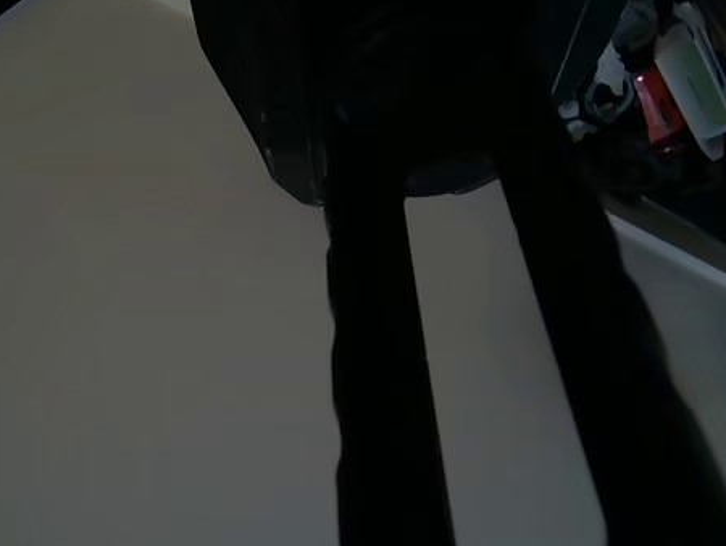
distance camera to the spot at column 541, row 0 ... 7 cm.
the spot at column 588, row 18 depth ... 7 cm.
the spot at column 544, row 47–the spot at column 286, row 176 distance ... 3 cm.
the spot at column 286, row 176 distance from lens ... 8 cm.
